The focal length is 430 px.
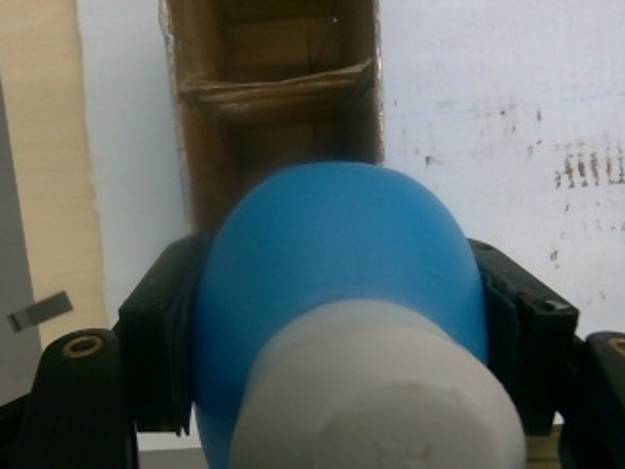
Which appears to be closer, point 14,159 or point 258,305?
point 258,305

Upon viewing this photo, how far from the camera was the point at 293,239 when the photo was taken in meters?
0.078

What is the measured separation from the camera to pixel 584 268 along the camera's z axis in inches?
15.76

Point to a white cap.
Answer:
(374, 389)

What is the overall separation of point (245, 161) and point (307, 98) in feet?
0.398

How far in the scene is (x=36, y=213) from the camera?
0.397 meters

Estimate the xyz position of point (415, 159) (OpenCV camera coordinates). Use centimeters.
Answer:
(9.0, -6.7, 38.4)

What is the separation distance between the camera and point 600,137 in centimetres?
38.9

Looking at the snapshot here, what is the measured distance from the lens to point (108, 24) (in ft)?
1.213

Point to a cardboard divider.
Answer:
(278,83)

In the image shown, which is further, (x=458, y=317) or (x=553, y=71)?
(x=553, y=71)

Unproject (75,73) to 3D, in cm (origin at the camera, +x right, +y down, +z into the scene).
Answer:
(-22.2, -15.1, 38.0)

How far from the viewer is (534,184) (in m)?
0.391

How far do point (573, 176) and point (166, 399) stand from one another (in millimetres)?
417

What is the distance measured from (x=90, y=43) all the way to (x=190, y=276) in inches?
15.07

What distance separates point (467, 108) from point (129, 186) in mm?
313

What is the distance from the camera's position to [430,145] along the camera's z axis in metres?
0.383

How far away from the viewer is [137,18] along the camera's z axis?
0.369 meters
